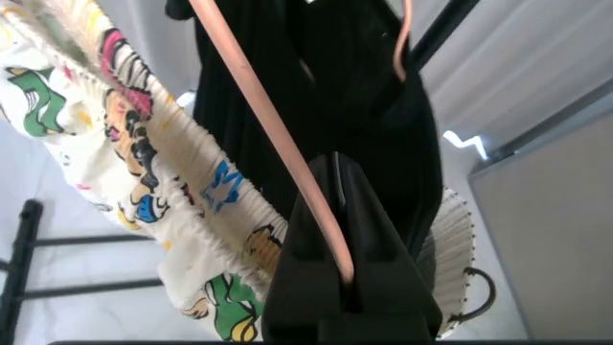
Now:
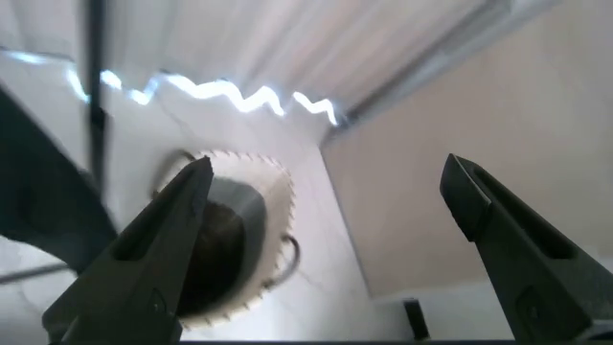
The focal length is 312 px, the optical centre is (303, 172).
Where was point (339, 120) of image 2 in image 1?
[489, 154]
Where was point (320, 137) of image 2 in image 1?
[468, 171]
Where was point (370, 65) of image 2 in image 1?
[537, 93]
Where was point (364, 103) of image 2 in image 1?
[523, 134]
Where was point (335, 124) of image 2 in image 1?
[485, 157]
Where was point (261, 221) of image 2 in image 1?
[428, 253]
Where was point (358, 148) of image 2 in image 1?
[520, 183]
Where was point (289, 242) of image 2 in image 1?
[476, 277]
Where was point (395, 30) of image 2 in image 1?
[578, 53]
